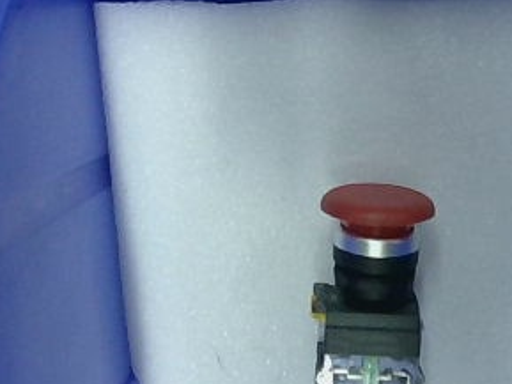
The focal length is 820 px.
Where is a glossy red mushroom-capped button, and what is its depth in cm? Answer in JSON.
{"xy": [383, 213], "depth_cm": 26.3}
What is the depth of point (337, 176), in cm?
29.3
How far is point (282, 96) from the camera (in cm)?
28.8
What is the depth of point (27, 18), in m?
0.228
